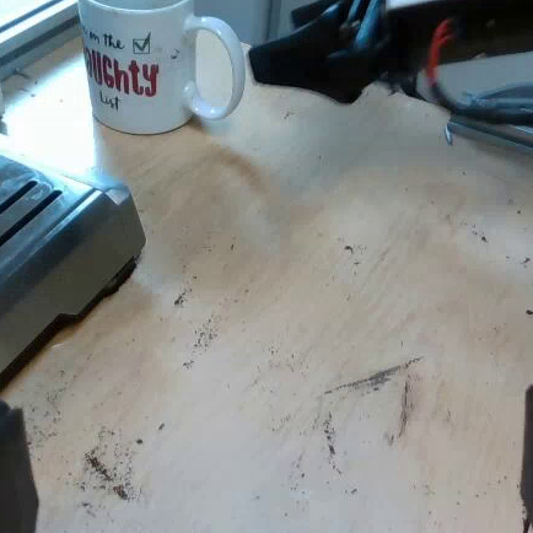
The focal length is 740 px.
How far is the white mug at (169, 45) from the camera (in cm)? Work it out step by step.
True size ≈ 10.6 cm
Endpoints: (85, 56), (235, 37)
Size in the image = √((235 − 85)² + (56 − 37)²) = 151 px
Distance from the camera = focal length × true size ÷ size in the image = 740 × 10.6 ÷ 151 = 51.9 cm
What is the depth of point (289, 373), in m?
0.400
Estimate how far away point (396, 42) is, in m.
0.413
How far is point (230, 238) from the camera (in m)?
0.477
